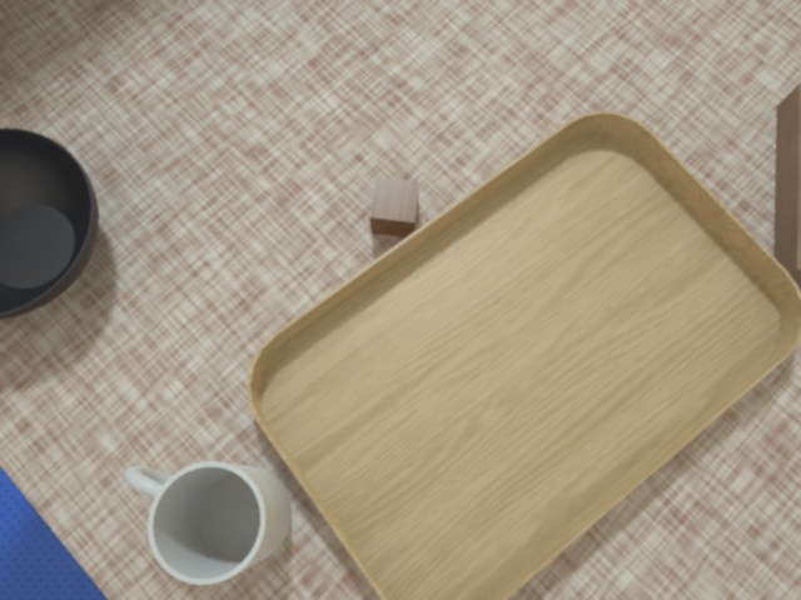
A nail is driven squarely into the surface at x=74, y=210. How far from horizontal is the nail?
51 degrees
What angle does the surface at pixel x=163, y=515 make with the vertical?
0 degrees
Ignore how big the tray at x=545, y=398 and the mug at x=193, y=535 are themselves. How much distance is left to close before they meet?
0.014m
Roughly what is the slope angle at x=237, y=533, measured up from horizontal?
0 degrees
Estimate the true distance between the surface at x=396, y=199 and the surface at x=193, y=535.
0.281m
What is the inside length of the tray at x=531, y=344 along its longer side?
0.373m
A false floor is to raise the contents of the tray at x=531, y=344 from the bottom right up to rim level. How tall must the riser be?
0.030m
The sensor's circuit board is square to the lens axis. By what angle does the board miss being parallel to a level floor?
16 degrees
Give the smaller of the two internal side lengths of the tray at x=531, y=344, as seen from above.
0.236m
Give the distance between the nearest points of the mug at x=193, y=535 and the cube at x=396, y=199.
0.201m
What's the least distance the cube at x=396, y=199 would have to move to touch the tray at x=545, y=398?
0.005m
